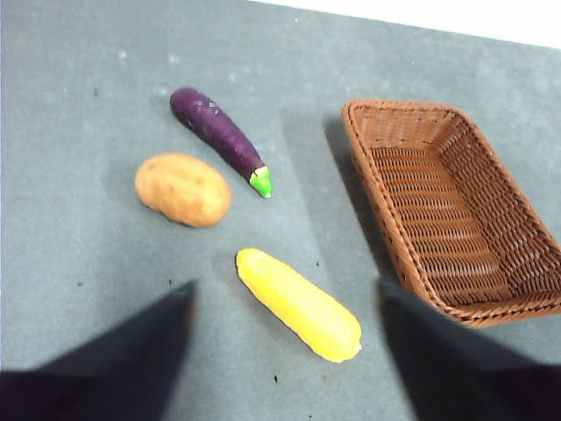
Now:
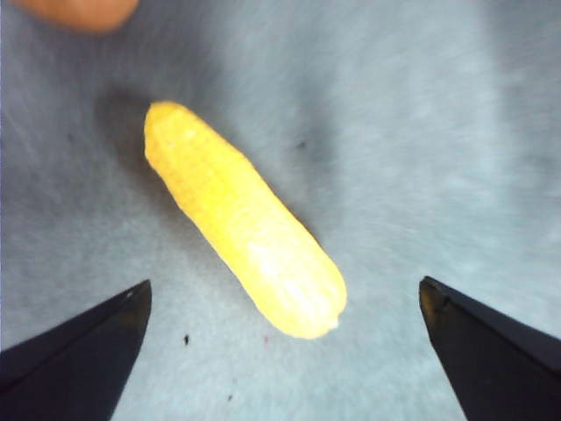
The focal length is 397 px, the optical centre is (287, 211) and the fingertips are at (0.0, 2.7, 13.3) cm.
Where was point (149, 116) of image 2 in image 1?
[239, 255]
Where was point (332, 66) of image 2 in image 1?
[324, 223]
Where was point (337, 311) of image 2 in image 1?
[358, 338]
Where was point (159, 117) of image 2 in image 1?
[243, 253]
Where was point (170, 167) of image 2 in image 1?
[252, 274]
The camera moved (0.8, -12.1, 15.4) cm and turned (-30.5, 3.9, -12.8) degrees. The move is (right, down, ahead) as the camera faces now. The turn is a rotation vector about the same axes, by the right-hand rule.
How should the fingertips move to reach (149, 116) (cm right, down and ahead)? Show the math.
Same point in image 1: (239, 255)
Lens distortion: small
Corrected for the turn = (239, 255) rotated by (30.5, -3.9, 12.8) degrees = (221, 17)
Shift in y = 17 − 116 = -99 px
Pixels from centre = 17 − 211 = -194 px
Depth = (focal length × move down − pixels from centre × move ahead) / shift = (397 × (-12.1) − (-194) × 15.4) / (-99) = (-4803.7 − (-2987.6)) / (-99) = -1816.1 / (-99) = 18.3 cm
Right of the camera = (x − centre x) × depth / focal length = (149 − 287) × 18.3 / 397 = -6.4 cm
Down from the camera = (y − centre y) × depth / focal length = (116 − 211) × 18.3 / 397 = -4.4 cm
Offset = (right, down, depth) − fingertips = (-6.4, -4.4, 18.3) − (0.0, 2.7, 13.3) = (-6.4, -7.1, 5.0) cm
Between the fingers? no
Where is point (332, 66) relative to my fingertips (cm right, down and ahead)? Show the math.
Same point in image 1: (324, 223)
Lens distortion: small
Corrected for the turn = (324, 223) rotated by (30.5, -3.9, 12.8) degrees = (322, 2)
Shift in y = 2 − 66 = -64 px
Pixels from centre = 2 − 211 = -209 px
Depth = (focal length × move down − pixels from centre × move ahead) / shift = (397 × (-12.1) − (-209) × 15.4) / (-64) = (-4803.7 − (-3218.6)) / (-64) = -1585.1 / (-64) = 24.8 cm
Right of the camera = (x − centre x) × depth / focal length = (332 − 287) × 24.8 / 397 = 2.8 cm
Down from the camera = (y − centre y) × depth / focal length = (66 − 211) × 24.8 / 397 = -9.1 cm
Offset = (right, down, depth) − fingertips = (2.8, -9.1, 24.8) − (0.0, 2.7, 13.3) = (2.8, -11.8, 11.5) cm
Between the fingers? no
